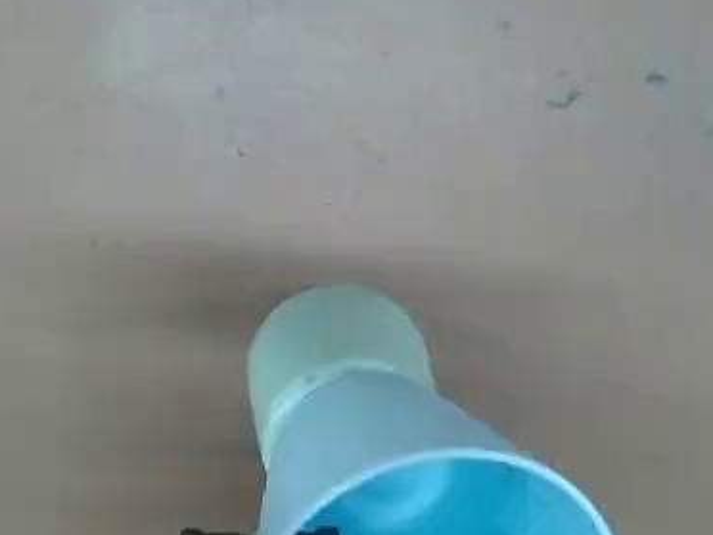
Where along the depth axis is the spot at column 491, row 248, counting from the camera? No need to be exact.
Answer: 299 millimetres
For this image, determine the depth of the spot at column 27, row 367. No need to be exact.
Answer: 289 millimetres
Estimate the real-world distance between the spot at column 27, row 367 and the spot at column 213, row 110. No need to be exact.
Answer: 127 millimetres
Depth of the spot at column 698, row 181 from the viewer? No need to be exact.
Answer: 303 millimetres
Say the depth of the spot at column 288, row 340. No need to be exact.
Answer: 272 millimetres
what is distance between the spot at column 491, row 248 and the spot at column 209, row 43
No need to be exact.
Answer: 133 millimetres
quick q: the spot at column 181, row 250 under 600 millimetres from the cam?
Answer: Yes
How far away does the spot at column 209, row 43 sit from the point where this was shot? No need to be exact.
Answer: 279 millimetres
